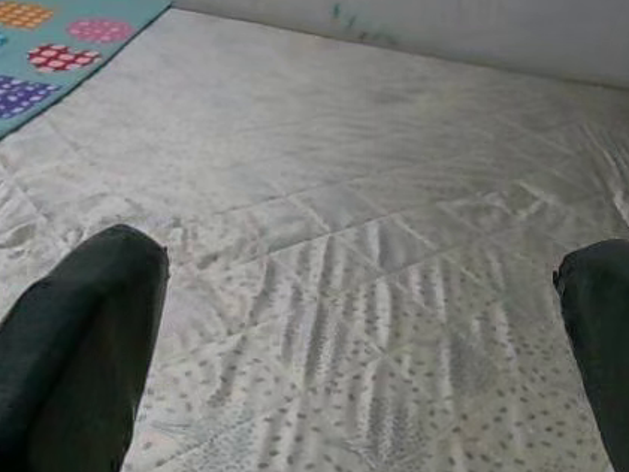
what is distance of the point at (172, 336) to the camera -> That's 61.9 cm.
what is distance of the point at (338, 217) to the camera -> That's 83.9 cm.
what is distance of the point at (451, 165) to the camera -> That's 102.6 cm.
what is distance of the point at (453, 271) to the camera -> That's 78.0 cm.
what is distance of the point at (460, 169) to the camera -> That's 101.5 cm.
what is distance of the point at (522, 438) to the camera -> That's 57.8 cm.
